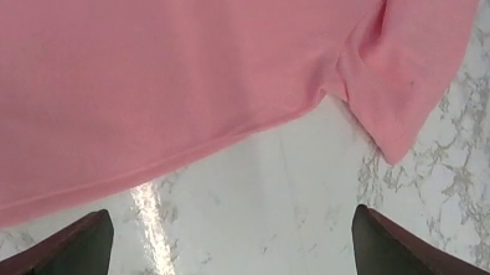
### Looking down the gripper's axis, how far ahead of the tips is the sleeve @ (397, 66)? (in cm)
17.5

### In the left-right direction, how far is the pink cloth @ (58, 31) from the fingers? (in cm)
8.1 to the left

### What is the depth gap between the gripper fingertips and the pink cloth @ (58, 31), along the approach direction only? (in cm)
11.2

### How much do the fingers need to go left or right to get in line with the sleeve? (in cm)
11.1 to the right

